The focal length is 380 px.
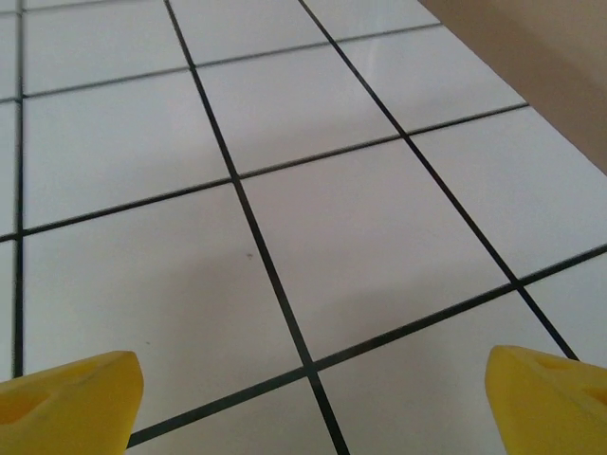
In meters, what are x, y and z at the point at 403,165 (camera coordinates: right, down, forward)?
(0.055, -0.036, 0.205)

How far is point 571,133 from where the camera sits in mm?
230

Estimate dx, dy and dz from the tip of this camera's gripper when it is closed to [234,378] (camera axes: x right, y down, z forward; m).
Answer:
(-0.028, 0.021, 0.046)

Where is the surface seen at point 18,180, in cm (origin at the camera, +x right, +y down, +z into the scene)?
(-14.1, -2.5, 18.4)

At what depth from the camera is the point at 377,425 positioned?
133mm

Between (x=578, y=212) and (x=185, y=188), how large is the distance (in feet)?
0.668

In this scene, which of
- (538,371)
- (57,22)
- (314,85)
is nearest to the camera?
(538,371)

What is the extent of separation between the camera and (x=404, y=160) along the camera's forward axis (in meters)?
0.207

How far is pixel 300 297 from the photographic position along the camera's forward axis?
0.522 feet

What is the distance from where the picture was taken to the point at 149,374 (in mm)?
138

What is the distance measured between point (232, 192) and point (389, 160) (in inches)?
3.43

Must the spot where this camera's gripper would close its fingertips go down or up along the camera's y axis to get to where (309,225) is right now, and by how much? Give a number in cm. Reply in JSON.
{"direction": "up", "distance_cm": 3.7}

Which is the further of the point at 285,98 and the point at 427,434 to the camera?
the point at 285,98

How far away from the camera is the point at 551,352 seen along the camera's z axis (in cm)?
15.2

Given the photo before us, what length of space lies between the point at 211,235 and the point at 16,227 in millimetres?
89

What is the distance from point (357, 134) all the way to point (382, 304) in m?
0.105

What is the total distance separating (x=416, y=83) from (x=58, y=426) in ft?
0.836

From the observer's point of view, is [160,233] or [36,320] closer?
[36,320]

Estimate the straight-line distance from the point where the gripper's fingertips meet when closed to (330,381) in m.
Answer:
0.053

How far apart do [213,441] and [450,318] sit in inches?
4.09

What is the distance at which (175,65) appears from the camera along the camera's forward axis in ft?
0.794

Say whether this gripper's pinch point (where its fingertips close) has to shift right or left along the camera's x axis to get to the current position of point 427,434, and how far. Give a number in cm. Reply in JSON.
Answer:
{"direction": "right", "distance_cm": 4.2}

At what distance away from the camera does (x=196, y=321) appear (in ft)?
0.494

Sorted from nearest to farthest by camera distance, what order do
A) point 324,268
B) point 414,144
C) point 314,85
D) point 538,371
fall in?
point 538,371 < point 324,268 < point 414,144 < point 314,85

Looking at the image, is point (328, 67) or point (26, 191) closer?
point (26, 191)

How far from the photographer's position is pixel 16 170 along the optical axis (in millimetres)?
187

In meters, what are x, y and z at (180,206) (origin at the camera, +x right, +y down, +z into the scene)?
(-0.059, -0.012, 0.182)
